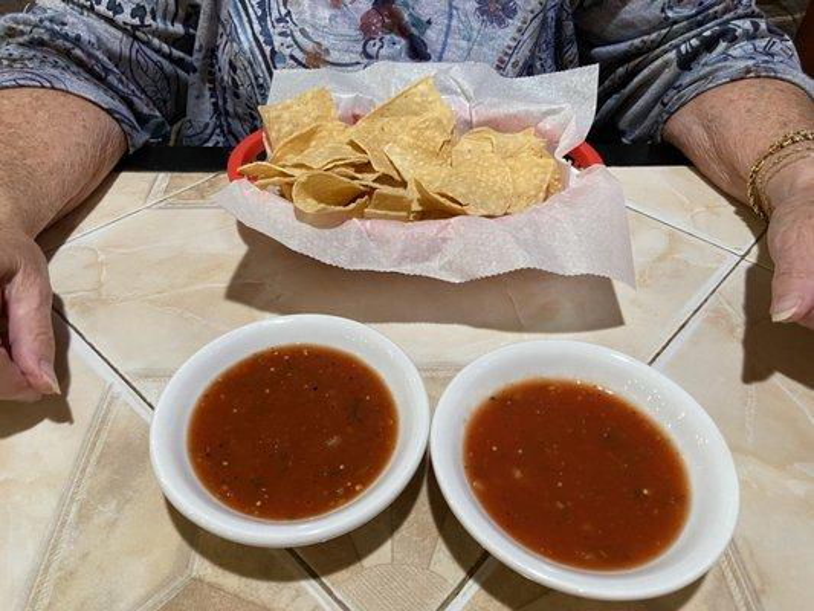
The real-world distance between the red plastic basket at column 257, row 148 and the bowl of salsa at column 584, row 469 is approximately 30.8 centimeters.
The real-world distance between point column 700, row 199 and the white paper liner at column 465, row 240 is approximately 18.4 centimeters.
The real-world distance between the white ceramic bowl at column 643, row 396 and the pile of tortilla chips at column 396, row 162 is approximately 20.0 centimeters.
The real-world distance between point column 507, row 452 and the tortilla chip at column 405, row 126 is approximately 23.2 centimeters.
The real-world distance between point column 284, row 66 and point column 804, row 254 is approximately 35.1 centimeters.
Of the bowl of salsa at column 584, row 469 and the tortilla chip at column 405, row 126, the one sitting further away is the tortilla chip.
